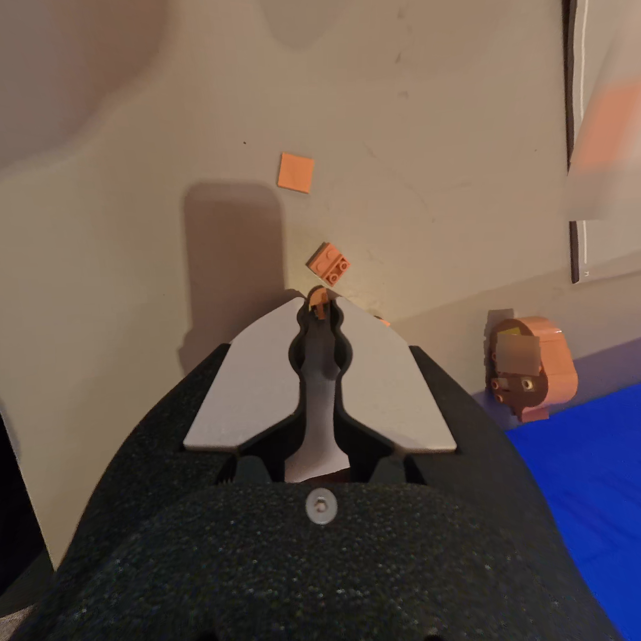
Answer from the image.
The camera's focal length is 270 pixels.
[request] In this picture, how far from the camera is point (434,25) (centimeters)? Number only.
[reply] 13.6
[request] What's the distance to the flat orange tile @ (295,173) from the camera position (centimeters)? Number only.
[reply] 13.4
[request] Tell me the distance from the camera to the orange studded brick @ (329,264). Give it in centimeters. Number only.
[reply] 13.8
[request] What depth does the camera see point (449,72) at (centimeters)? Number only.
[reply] 14.0
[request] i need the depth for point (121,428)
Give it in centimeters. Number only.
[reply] 14.3
